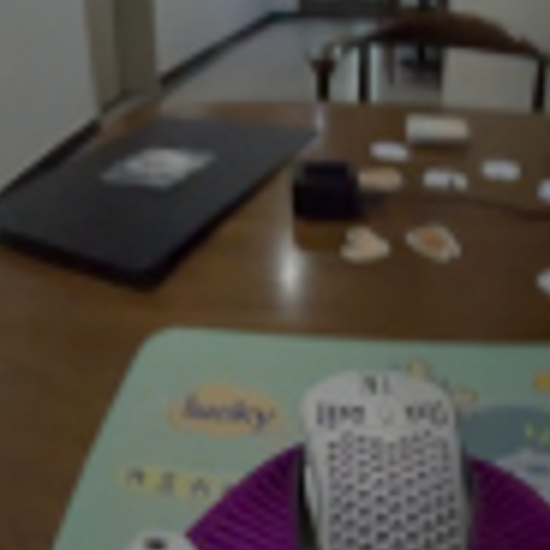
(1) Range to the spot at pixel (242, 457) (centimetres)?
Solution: 22.7 cm
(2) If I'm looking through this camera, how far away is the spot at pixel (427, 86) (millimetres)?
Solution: 3828 mm
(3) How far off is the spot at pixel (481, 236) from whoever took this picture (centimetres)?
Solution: 37.1 cm
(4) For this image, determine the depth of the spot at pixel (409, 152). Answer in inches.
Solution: 20.3 in
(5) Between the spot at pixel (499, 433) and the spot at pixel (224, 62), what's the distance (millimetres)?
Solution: 4730 mm
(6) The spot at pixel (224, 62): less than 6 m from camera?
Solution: yes
